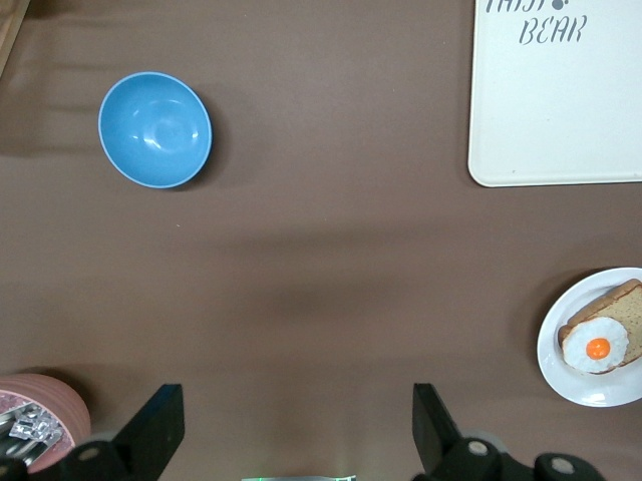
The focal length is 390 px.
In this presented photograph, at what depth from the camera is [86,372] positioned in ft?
1.952

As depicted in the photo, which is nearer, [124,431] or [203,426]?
[124,431]

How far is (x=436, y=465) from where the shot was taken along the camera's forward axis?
105 mm

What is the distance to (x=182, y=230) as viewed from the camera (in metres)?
0.543

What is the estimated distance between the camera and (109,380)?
599 mm

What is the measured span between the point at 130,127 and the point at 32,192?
0.179m

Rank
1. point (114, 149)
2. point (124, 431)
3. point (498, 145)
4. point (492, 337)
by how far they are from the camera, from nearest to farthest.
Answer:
point (124, 431), point (114, 149), point (498, 145), point (492, 337)

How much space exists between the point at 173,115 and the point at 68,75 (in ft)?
0.470

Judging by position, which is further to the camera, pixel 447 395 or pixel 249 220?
pixel 447 395

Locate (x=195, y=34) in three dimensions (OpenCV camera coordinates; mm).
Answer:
(-162, -264, 484)

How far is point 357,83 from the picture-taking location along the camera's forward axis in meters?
0.499

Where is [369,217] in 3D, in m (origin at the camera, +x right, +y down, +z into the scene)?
(0.063, -0.038, 0.541)

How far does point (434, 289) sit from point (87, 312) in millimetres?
513

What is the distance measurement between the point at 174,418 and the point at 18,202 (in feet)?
1.801

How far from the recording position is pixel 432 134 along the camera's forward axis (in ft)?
1.691

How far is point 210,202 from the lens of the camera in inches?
21.02

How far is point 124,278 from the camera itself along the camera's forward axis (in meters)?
0.559

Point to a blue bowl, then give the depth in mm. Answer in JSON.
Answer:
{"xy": [155, 130], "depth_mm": 501}
